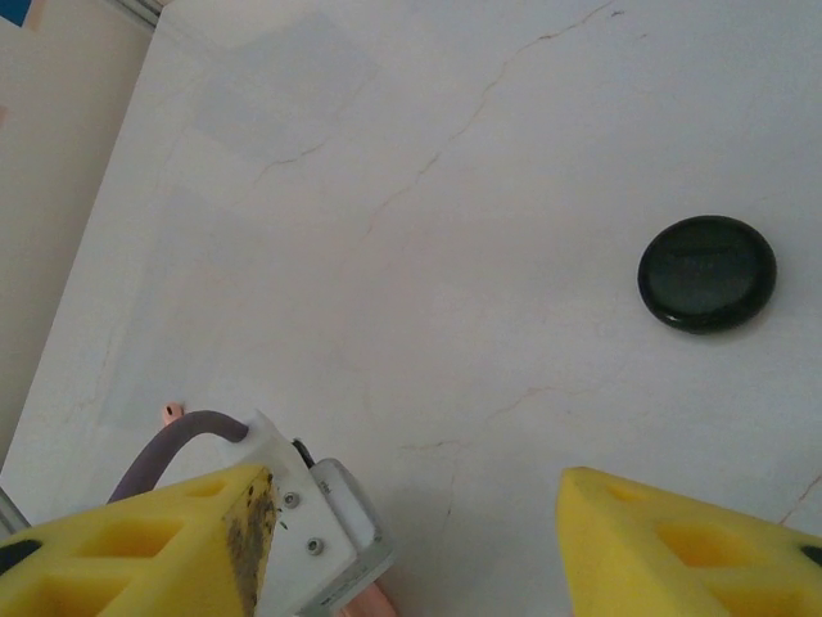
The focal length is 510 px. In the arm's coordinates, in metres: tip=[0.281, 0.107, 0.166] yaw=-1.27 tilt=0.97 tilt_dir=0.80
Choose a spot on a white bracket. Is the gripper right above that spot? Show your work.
White bracket: at (332, 530)
Going straight down, the gripper lands at: (626, 489)
Gap right in the picture ≈ -0.072 m
Gap up in the picture ≈ -0.014 m
Picture right, in the arm's axes = (cos(yaw), sin(yaw)) = (cos(-1.27), sin(-1.27)) = (0.296, -0.955)
Picture up, in the arm's axes = (-sin(yaw), cos(yaw)) = (0.955, 0.296)
Move = gap right × picture right + gap up × picture up = -0.072 × (0.296, -0.955) + (-0.014) × (0.955, 0.296) = (-0.035, 0.065) m
New position = tip + move = (0.281, 0.107) + (-0.035, 0.065) = (0.246, 0.172) m
Length of the move = √((-0.035)² + 0.065²) = 0.074 m
Lined up (within 0.02 m)? 0.074 ≥ 0.02, so no
